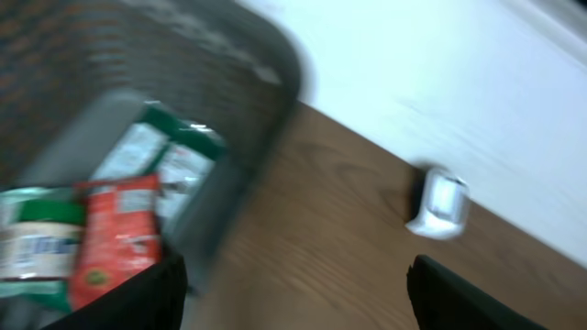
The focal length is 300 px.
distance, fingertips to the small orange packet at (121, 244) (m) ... 0.364
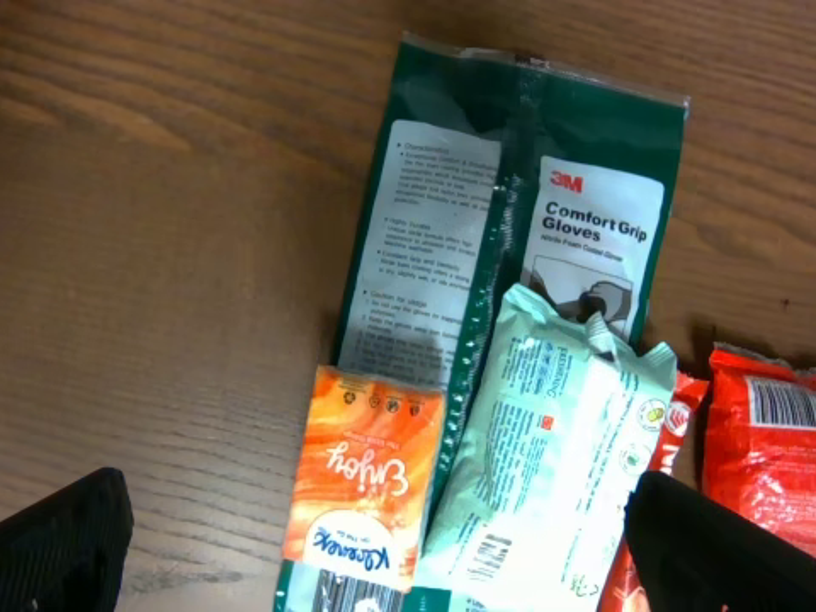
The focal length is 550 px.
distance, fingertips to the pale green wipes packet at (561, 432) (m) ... 0.141
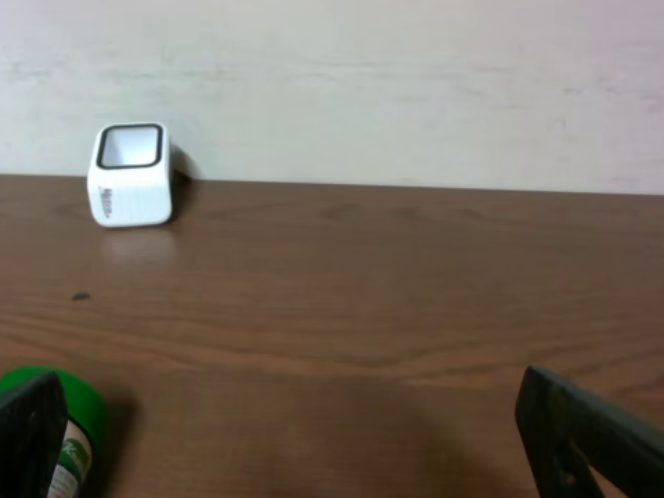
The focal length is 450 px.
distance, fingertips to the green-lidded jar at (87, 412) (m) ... 0.195
